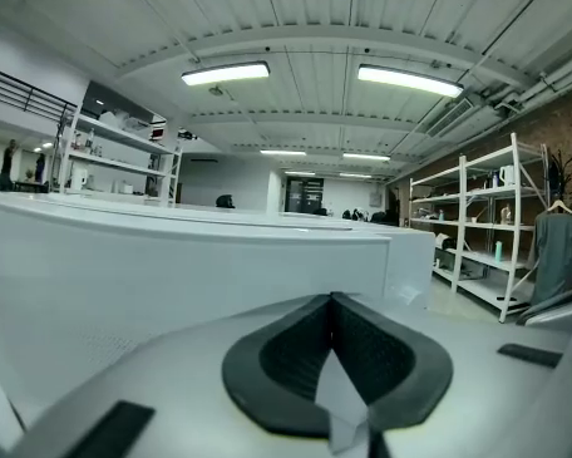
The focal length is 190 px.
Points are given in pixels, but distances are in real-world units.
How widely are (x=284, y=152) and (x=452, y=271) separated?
4243mm

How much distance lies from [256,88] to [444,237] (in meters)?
3.909

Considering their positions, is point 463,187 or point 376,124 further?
point 376,124

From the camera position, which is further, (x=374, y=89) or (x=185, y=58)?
(x=374, y=89)

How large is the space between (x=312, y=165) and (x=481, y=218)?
3697 millimetres

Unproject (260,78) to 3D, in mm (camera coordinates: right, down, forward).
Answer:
(-476, -2166, 2307)

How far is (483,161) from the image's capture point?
4.894 ft

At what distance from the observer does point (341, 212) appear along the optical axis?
4604 mm

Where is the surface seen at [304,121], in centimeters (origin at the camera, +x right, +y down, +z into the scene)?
(28.6, -205.7, 326.8)

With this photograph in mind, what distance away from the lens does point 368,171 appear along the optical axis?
4082 mm

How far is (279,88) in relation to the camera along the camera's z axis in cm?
252.2

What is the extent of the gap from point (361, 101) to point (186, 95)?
3147 millimetres

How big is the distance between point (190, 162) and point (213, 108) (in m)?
2.011

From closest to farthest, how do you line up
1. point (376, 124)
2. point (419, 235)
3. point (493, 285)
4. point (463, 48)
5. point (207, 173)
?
1. point (419, 235)
2. point (463, 48)
3. point (493, 285)
4. point (376, 124)
5. point (207, 173)

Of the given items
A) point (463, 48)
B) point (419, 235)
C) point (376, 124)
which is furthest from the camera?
point (376, 124)

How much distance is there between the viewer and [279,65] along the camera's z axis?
6.528ft

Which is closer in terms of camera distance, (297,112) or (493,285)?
(493,285)

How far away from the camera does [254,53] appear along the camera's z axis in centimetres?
176.8

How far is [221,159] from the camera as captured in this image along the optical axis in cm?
472.0

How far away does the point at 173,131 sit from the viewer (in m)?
3.387

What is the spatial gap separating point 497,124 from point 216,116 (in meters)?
5.272

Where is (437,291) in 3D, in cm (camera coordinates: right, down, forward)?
(206.0, 97.2, 212.0)

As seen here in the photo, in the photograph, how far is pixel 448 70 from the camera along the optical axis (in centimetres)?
125.2
